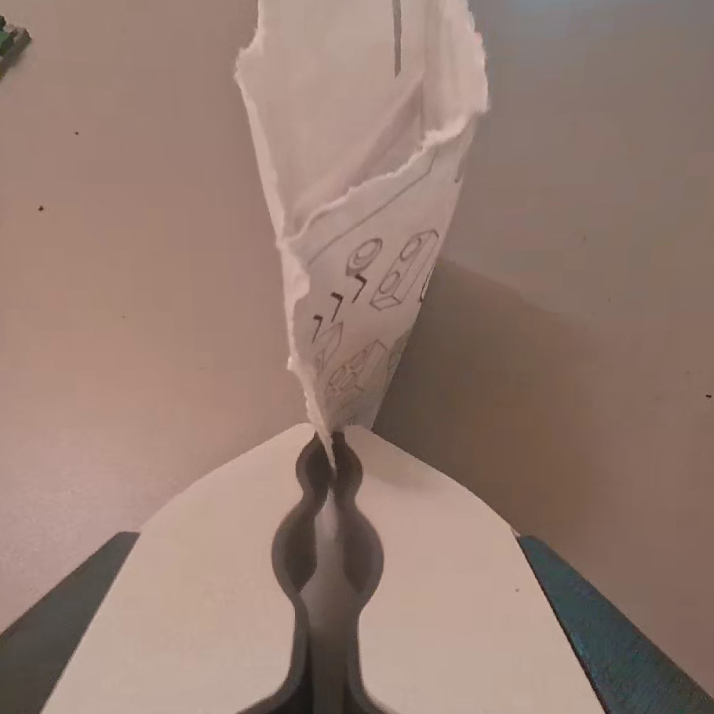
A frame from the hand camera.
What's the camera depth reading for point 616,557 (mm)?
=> About 150 mm.
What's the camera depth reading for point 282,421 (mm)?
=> About 171 mm.
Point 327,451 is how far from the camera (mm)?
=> About 117 mm.
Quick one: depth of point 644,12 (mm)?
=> About 263 mm.
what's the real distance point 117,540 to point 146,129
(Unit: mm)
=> About 180 mm.
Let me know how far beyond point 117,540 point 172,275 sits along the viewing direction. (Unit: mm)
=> About 110 mm.
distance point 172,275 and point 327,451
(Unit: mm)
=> About 104 mm.
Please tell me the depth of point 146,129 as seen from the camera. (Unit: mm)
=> About 232 mm.
